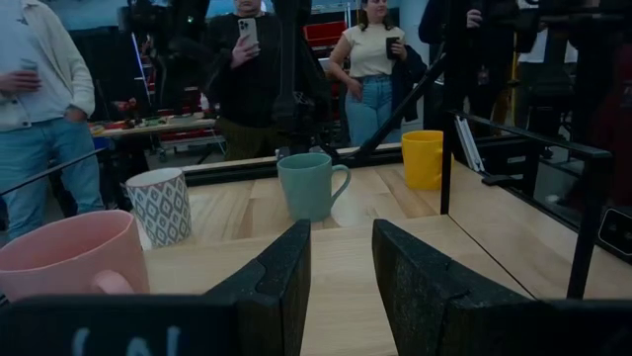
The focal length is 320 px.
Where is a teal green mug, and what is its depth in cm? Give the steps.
Pixel: (306, 169)
Endpoints: (314, 153), (314, 221)
Span in pixels = 221 − 153 = 68 px
Real span ≈ 11.7 cm
Distance from the camera = focal length × real span / span in pixels = 320 × 11.7 / 68 = 55.1 cm
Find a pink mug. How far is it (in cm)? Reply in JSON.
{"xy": [91, 263], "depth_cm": 21.8}
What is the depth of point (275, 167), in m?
0.853
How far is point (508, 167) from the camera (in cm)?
81.6
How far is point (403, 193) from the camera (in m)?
0.644
